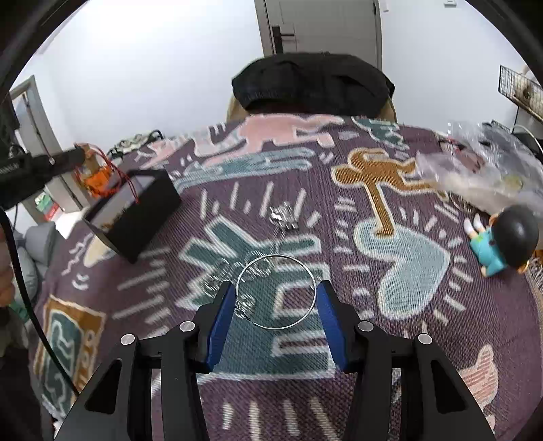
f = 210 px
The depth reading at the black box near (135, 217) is 8.1 inches.
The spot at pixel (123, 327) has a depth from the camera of 6.3 inches.
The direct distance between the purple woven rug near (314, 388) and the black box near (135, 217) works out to 9.8 inches.
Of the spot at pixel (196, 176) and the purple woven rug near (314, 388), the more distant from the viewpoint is the spot at pixel (196, 176).
